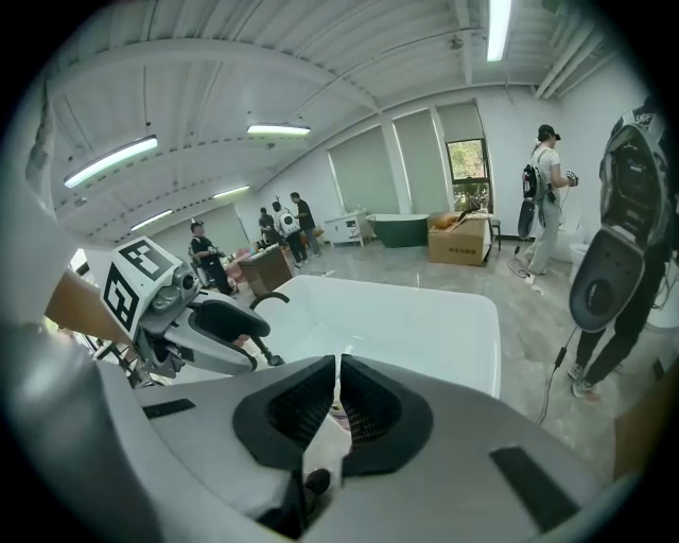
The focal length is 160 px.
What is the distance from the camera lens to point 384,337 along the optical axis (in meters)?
1.104

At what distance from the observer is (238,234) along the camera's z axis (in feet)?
17.331

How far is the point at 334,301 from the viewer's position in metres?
1.324

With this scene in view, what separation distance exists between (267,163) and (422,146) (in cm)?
411.0

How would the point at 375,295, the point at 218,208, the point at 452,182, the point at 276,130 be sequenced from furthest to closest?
the point at 218,208
the point at 452,182
the point at 276,130
the point at 375,295

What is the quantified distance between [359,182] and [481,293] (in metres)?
3.501

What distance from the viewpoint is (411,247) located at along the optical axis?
3053 millimetres

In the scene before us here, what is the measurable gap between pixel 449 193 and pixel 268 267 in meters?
3.651

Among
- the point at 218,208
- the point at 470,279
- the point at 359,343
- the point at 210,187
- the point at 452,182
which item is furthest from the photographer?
the point at 218,208

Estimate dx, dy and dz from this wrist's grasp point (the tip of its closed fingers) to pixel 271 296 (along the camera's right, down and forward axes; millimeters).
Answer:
(-271, 46, 511)

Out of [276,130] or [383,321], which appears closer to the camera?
[383,321]

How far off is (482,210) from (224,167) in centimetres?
524.6

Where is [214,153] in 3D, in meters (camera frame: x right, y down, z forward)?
(-2.473, -2.362, 2.248)

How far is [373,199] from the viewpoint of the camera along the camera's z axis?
3.699 metres

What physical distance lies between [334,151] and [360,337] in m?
4.301

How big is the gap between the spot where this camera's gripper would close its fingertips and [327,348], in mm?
1325

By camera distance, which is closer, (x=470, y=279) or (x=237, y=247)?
(x=470, y=279)

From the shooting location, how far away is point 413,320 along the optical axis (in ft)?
2.997

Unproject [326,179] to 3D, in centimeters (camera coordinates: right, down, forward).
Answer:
(-36.3, -252.5, 400.7)

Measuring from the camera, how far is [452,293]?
739 millimetres

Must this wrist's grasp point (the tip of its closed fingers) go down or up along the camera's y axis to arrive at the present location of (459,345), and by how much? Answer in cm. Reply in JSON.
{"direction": "down", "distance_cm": 33.8}

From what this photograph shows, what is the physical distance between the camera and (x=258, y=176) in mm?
4444

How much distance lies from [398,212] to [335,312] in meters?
3.146

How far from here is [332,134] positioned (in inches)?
120.08

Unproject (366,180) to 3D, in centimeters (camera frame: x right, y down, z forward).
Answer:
(65.5, -221.8, 354.8)

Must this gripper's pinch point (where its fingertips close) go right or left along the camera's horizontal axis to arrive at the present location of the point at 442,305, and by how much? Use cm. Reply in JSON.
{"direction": "right", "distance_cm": 56.4}

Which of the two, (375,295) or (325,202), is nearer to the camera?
(375,295)
